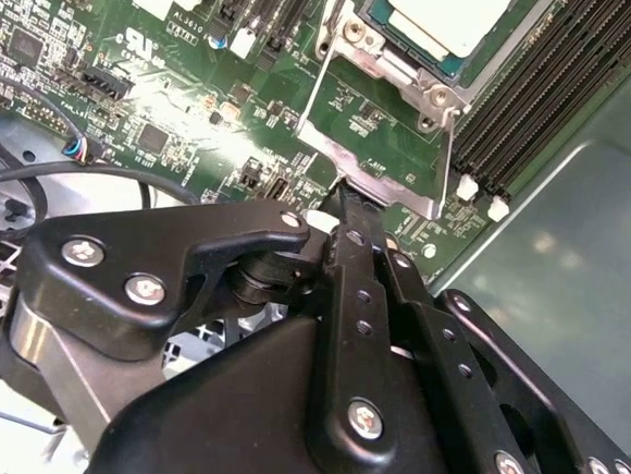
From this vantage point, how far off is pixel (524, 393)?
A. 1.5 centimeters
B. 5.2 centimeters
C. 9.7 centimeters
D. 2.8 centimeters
C.
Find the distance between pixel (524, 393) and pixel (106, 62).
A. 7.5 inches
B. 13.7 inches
A.
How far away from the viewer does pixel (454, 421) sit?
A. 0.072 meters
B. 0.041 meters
A.
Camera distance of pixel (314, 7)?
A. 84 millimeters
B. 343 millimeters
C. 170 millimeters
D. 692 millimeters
C.
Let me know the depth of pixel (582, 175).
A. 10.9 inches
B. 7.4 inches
B.
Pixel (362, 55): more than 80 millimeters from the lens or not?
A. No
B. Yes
B.
